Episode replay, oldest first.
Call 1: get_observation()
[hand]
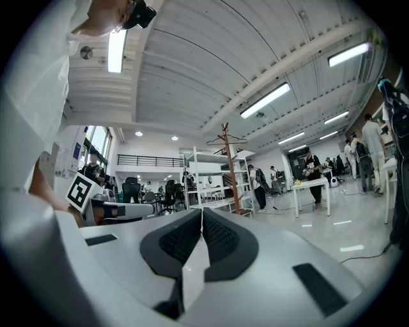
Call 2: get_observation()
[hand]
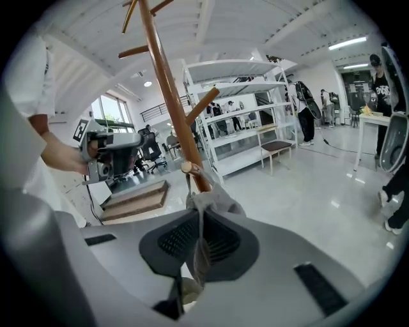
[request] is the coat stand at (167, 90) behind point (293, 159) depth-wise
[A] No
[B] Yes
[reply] A
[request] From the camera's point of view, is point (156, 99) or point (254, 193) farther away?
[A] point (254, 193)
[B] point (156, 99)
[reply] B
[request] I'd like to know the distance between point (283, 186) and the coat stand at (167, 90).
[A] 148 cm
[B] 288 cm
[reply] A
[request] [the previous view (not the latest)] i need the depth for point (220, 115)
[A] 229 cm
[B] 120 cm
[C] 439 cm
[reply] A
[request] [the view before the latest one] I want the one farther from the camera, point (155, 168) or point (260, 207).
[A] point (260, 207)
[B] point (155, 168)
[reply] B
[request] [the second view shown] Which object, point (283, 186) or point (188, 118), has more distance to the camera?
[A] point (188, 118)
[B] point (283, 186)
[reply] B
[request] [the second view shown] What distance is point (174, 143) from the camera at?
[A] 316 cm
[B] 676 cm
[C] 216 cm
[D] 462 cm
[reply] A
